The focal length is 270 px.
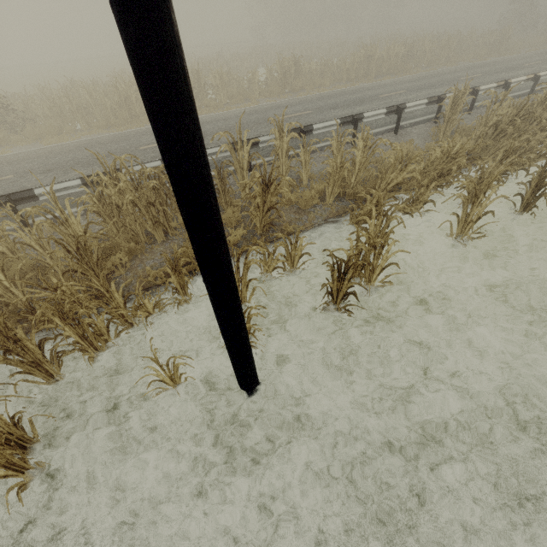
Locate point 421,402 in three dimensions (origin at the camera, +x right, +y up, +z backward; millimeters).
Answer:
(2161, -1887, -3986)

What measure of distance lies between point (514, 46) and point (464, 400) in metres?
34.3

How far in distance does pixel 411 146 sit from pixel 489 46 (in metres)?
26.3

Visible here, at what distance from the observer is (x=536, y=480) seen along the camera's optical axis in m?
3.27

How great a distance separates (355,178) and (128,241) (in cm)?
564

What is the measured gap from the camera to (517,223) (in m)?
6.69

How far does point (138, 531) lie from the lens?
3.11 meters

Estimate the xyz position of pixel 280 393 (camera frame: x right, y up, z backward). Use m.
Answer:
(0.11, -1.83, -4.17)

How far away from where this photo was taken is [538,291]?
17.8ft

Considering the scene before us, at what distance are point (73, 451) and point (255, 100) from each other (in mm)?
17817

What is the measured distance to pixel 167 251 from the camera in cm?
594

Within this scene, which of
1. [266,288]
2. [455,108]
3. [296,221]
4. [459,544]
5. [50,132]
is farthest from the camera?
[50,132]

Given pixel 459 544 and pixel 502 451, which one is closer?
pixel 459 544

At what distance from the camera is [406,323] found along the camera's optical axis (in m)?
5.02

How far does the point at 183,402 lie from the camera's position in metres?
4.14

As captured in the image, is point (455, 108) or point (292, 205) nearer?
point (292, 205)

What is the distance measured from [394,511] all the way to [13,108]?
67.9 ft

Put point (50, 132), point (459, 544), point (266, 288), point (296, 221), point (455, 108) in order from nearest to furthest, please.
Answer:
point (459, 544) → point (266, 288) → point (296, 221) → point (455, 108) → point (50, 132)

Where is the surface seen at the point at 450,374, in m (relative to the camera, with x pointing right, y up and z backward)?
(2.77, -1.58, -4.28)

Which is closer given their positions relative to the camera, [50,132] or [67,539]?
[67,539]

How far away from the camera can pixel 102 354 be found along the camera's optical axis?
455 centimetres

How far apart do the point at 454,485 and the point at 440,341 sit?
6.92ft

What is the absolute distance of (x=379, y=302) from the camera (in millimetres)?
5406
